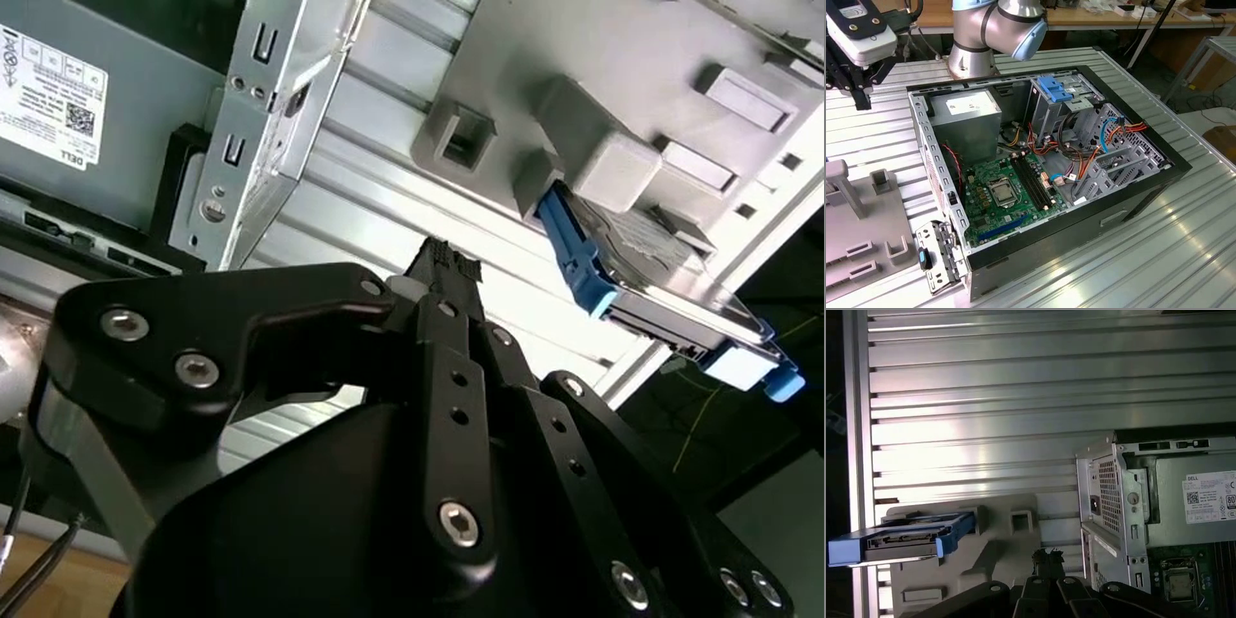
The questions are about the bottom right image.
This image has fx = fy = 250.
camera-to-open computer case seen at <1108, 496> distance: 0.283 meters
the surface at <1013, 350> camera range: 0.386 meters
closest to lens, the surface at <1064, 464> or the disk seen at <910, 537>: the disk seen at <910, 537>
